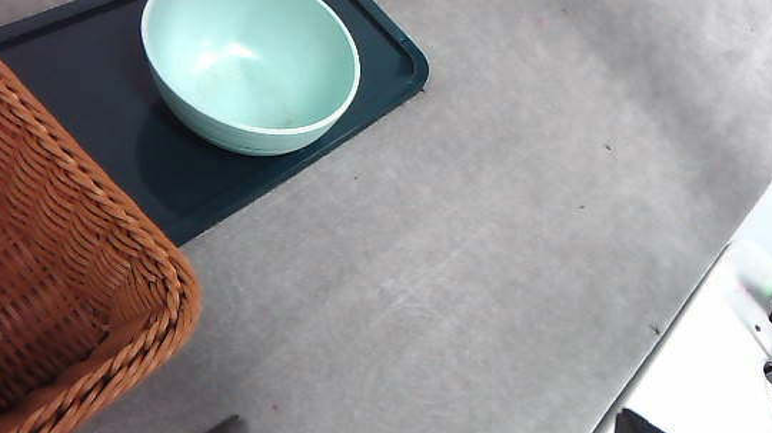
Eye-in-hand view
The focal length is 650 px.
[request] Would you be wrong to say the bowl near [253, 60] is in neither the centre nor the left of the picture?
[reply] yes
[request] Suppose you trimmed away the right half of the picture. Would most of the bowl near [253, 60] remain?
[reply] yes
